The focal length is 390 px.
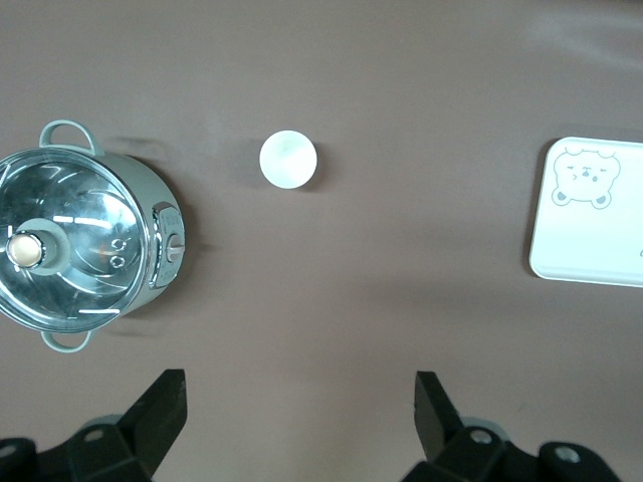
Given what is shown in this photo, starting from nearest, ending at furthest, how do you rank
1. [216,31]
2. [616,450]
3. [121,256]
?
[121,256] < [216,31] < [616,450]

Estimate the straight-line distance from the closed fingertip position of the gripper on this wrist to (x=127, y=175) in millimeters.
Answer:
447

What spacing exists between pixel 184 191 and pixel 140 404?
53.6 cm

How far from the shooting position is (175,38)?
1.913 feet

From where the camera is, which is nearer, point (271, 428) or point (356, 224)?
point (356, 224)

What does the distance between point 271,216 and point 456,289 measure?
1.053 ft

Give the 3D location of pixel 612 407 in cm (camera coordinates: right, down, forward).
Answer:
(48.8, 27.5, 65.5)

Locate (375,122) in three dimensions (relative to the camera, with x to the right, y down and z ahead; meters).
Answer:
(0.077, -0.189, 0.596)

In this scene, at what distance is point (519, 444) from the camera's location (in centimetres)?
66.8

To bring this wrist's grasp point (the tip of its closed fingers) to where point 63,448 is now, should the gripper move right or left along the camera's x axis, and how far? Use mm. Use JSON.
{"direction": "left", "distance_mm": 61}

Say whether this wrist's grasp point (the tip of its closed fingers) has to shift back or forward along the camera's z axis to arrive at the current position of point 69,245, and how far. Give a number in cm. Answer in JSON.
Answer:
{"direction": "forward", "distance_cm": 30.7}

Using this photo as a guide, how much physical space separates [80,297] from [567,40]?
803 mm

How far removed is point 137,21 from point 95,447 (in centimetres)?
65.5

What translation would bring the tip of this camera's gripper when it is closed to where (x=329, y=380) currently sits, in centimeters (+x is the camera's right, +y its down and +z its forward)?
(1.8, 16.6, 49.3)

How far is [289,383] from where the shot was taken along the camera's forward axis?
2.165ft

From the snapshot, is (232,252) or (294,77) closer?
(294,77)

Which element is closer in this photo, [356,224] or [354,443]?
[356,224]

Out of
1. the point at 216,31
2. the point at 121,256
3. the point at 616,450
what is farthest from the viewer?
the point at 616,450

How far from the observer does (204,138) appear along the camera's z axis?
0.60m

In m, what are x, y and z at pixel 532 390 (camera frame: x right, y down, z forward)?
(0.352, 0.245, 0.653)

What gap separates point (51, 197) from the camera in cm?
54.9

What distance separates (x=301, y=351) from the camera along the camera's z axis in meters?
0.65

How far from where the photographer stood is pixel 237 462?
684 mm

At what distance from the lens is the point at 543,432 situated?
2.177ft

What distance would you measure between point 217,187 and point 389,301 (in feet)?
1.09

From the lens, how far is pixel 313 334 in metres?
0.65

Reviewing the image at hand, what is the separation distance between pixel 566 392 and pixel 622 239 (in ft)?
0.88
